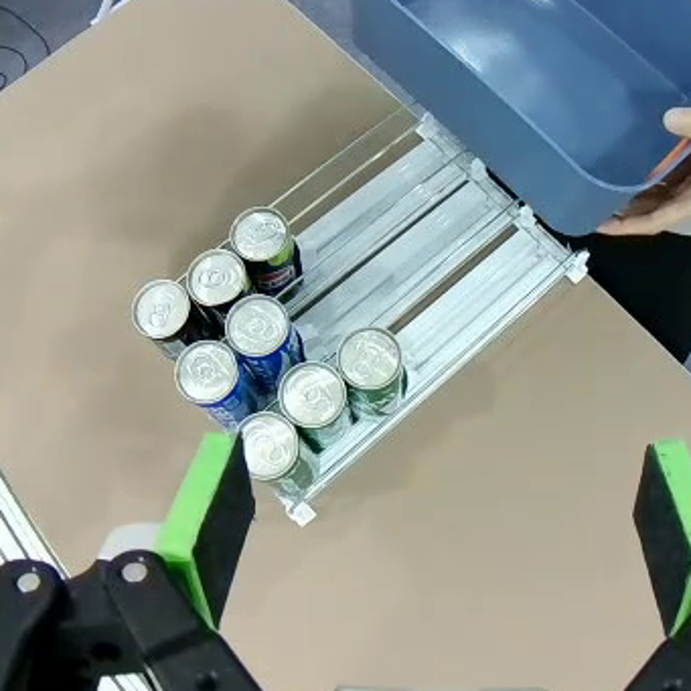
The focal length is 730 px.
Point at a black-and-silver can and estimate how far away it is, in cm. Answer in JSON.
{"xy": [373, 369], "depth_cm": 55.5}
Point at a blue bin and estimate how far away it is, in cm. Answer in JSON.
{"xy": [521, 21], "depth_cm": 60.6}
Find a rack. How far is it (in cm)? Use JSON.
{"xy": [422, 252], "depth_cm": 74.2}
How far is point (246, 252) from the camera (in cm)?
60.9
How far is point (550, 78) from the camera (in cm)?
58.5
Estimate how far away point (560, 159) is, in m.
0.466
